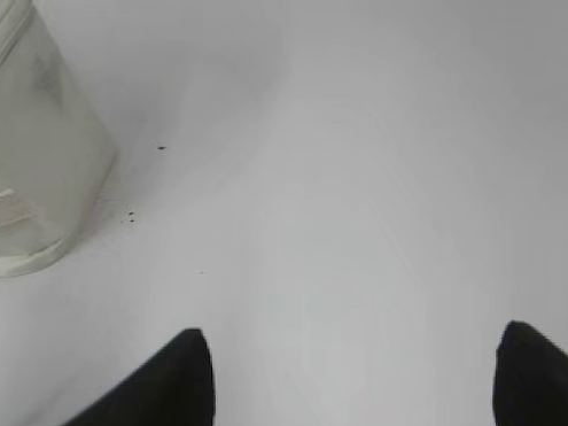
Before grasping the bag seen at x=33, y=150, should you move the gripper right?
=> No.
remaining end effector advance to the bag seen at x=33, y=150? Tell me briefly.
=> 24.1 centimetres forward.
